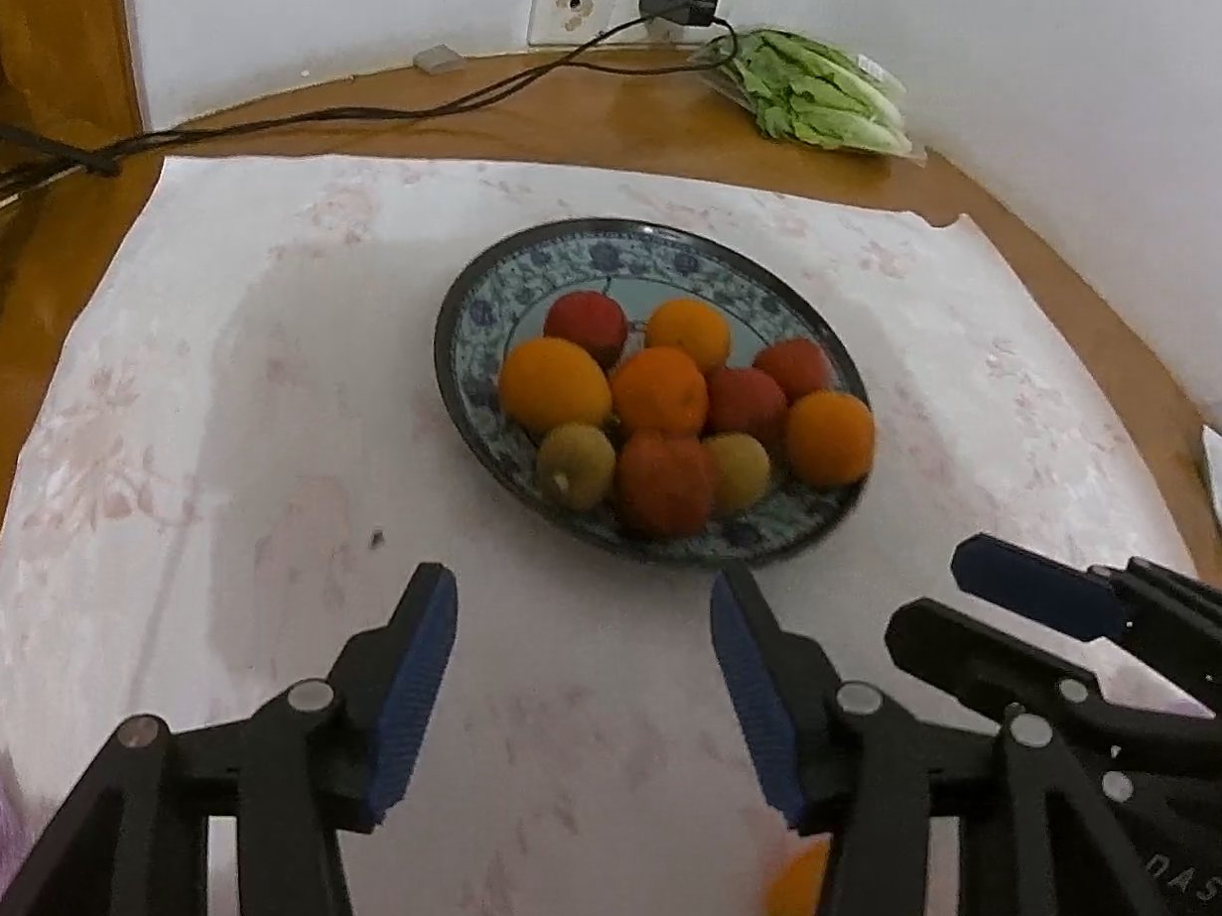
Prompt: Judging from the image, how far is the patterned plate seen at x=496, y=307 from the orange seen at x=552, y=383? Use a full sentence.
Response: The 3D distance between the patterned plate seen at x=496, y=307 and the orange seen at x=552, y=383 comes to 64 mm.

Prompt: Can you estimate how wide the brownish round fruit seen at x=662, y=472 actually is? Use a full sentence.
Response: The brownish round fruit seen at x=662, y=472 has a width of 29 mm.

Prompt: Who is nearer to the camera, the patterned plate seen at x=496, y=307 or the orange seen at x=552, y=383? Use a full sentence.
Response: Between the orange seen at x=552, y=383 and the patterned plate seen at x=496, y=307, the nearer to the camera turns out to be the orange.

